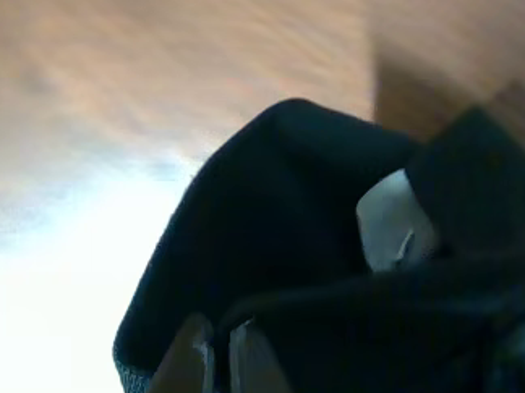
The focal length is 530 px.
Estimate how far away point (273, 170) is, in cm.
20.6
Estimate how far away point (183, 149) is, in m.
0.24
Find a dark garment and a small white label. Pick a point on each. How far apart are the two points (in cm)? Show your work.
Dark garment: pixel (516, 346), depth ≈ 19.0 cm
Small white label: pixel (397, 233), depth ≈ 19.9 cm
Difference across the image ≈ 5.7 cm
Depth difference = 19.9 - 19.0 = 0.9 cm
Total distance = sqrt(difference across the image^2 + depth difference^2) = sqrt(5.7^2 + 0.9^2) = 5.8 cm
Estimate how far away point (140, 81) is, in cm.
24.3
